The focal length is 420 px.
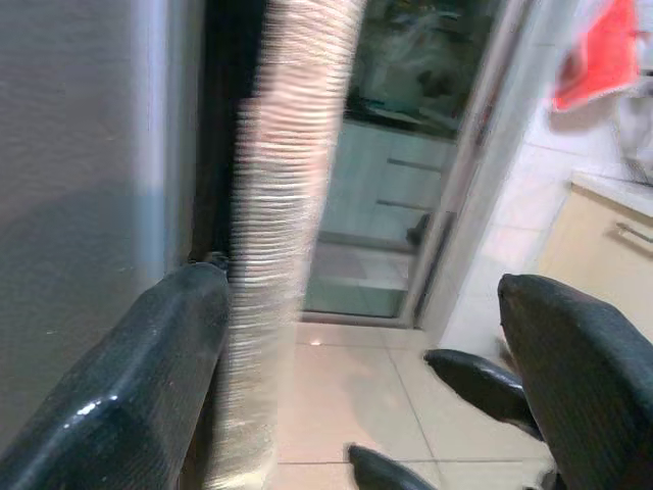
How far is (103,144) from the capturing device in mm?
87

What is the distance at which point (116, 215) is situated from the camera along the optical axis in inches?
3.73

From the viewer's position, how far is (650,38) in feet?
3.446

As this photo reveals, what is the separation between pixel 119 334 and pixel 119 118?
0.158 feet

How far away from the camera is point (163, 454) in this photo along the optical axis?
6.1 cm

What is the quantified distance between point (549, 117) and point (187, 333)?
128.4 cm

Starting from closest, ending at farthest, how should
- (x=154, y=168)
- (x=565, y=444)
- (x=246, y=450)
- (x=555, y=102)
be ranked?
(x=565, y=444) → (x=154, y=168) → (x=246, y=450) → (x=555, y=102)

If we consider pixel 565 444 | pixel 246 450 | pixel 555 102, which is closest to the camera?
pixel 565 444

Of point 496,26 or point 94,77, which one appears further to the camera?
point 496,26

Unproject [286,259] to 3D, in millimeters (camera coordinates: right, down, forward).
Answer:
(-11, 4, 117)

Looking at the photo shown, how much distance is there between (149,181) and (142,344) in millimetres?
46

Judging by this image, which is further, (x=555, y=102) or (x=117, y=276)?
(x=555, y=102)

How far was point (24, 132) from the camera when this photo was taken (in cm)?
8.1

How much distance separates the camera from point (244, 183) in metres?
0.101

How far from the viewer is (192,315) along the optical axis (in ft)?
0.231

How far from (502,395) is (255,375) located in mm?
164

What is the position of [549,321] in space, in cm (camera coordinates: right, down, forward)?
(4.2, 1.4, 7.7)

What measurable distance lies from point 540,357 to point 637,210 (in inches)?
48.51

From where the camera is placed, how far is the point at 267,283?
0.382 feet

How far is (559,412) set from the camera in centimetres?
7.2

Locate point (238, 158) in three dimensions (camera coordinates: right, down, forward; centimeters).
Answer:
(-2.1, -2.1, 9.9)

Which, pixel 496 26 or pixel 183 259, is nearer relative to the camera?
pixel 183 259
